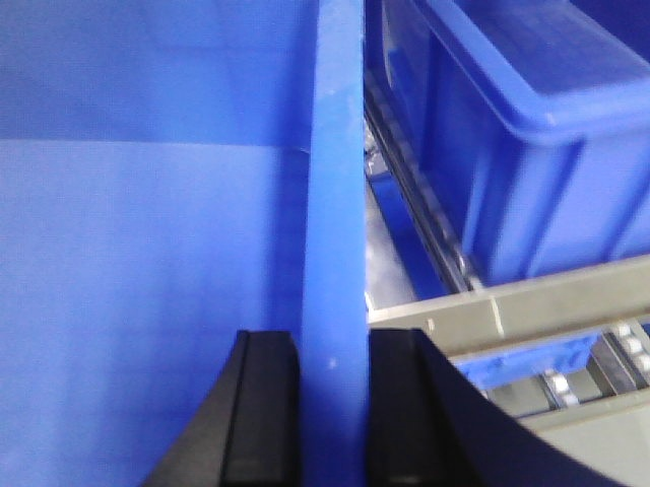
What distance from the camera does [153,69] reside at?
0.914 ft

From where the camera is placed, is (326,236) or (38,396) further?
(38,396)

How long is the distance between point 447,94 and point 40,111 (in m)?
0.281

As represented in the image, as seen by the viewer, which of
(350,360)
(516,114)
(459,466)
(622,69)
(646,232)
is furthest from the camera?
(622,69)

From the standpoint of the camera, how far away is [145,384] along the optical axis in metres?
0.263

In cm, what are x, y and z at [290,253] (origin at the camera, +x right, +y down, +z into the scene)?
(-2.1, 1.8, 33.2)

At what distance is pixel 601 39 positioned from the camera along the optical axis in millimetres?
634

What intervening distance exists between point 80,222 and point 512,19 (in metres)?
0.605

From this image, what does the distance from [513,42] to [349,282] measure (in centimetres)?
62.3

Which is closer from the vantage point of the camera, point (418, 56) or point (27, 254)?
point (27, 254)

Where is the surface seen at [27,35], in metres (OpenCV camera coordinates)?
(-0.166, -0.108, 0.286)

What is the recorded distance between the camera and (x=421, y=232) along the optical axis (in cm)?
50.2

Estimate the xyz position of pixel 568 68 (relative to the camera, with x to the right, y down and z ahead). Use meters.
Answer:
(0.292, -0.188, 0.602)

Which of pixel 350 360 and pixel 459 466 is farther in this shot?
pixel 350 360

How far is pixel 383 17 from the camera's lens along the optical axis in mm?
495

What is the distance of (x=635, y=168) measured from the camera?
1.041 ft

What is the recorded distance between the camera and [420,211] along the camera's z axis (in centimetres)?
50.2

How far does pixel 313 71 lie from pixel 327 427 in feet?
0.935

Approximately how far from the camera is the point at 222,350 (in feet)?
1.006

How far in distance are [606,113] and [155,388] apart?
0.898 ft

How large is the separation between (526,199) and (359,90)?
0.214m

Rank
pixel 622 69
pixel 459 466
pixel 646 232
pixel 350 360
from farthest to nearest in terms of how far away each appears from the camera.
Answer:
pixel 622 69 → pixel 646 232 → pixel 350 360 → pixel 459 466

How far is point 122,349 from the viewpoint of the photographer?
0.267m
